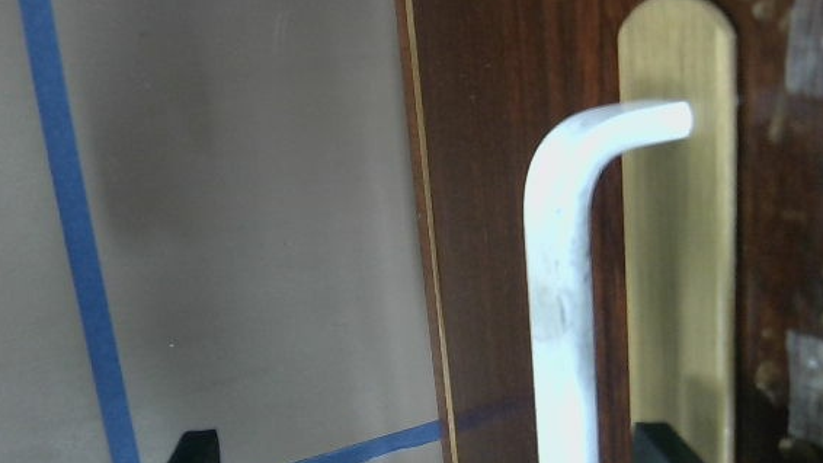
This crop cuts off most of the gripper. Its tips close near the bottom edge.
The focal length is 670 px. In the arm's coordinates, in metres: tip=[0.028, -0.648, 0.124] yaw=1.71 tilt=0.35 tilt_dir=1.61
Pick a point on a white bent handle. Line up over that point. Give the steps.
White bent handle: at (561, 313)
Going straight down, the gripper lands at: (296, 298)
Gap right in the picture: about 0.017 m
Gap up in the picture: about 0.038 m, after correcting for the viewing angle (in raw pixels, the point is below the landing spot)
Picture right, in the arm's axes = (cos(yaw), sin(yaw)) = (cos(1.71), sin(1.71)) = (-0.139, 0.990)
Picture up, in the arm's axes = (-sin(yaw), cos(yaw)) = (-0.990, -0.139)
Move = gap right * picture right + gap up * picture up = 0.017 * (-0.139, 0.990) + 0.038 * (-0.990, -0.139) = (-0.040, 0.012) m
New position = tip + move = (0.028, -0.648) + (-0.040, 0.012) = (-0.012, -0.636) m
Distance to move = sqrt((-0.040)^2 + 0.012^2) = 0.042 m
Lined up before moving (within 0.02 m)? 0.042 >= 0.02, so no
